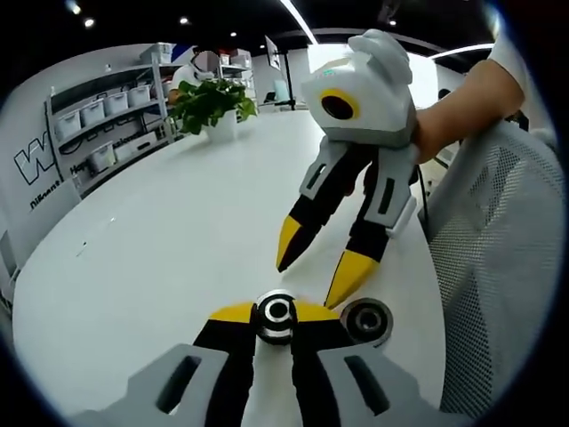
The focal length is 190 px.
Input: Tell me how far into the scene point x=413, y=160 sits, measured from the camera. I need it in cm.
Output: 10.4 centimetres
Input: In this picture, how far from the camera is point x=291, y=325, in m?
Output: 0.116 metres
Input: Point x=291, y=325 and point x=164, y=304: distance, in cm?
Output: 13.1 centimetres
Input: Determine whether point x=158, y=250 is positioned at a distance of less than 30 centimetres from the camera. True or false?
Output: true
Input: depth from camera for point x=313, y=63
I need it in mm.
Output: 4038 millimetres
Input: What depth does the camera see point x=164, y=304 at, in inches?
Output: 5.9 inches
